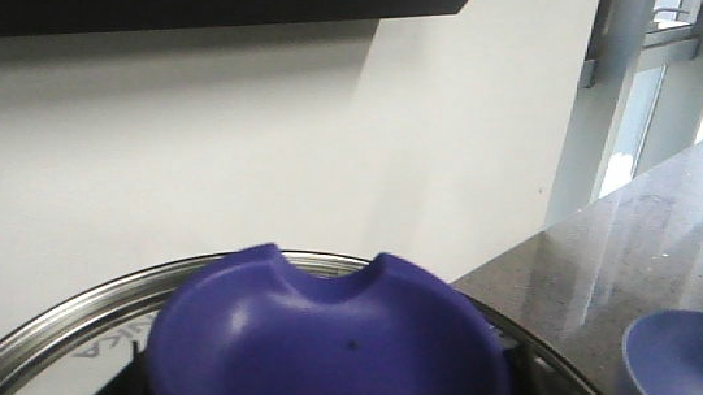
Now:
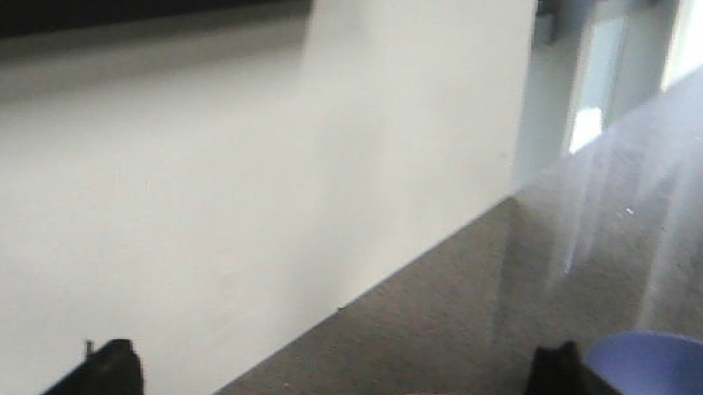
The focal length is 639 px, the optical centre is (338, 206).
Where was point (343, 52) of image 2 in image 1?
[401, 74]
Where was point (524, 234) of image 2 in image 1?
[555, 269]
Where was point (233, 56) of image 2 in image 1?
[301, 68]
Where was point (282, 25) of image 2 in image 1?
[348, 43]
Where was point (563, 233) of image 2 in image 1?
[594, 271]
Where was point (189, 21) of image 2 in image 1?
[266, 32]
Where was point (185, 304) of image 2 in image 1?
hidden
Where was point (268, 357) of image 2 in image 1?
hidden
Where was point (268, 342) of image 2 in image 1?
hidden
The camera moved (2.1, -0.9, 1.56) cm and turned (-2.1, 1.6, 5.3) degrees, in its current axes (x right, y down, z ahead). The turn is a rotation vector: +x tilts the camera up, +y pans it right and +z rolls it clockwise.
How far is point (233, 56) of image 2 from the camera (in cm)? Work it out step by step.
Same point in image 1: (301, 68)
Lens distortion: small
Corrected for the turn = (301, 68) rotated by (2.1, -1.6, -5.3) degrees = (269, 48)
Parallax in x = 269 − 233 = 36 px
Pixels from centre = 269 − 338 = -69 px
Depth = (focal length × move right − pixels from centre × move ahead) / parallax = (639 × 2.1 − (-69) × 1.56) / 36 = (1341.9 − (-107.64)) / 36 = 1449.54 / 36 = 40.3 cm
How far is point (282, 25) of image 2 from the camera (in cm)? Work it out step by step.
Same point in image 1: (348, 43)
Lens distortion: small
Corrected for the turn = (348, 43) rotated by (2.1, -1.6, -5.3) degrees = (314, 18)
Parallax in x = 314 − 282 = 32 px
Pixels from centre = 314 − 338 = -24 px
Depth = (focal length × move right − pixels from centre × move ahead) / parallax = (639 × 2.1 − (-24) × 1.56) / 32 = (1341.9 − (-37.44)) / 32 = 1379.34 / 32 = 43.1 cm
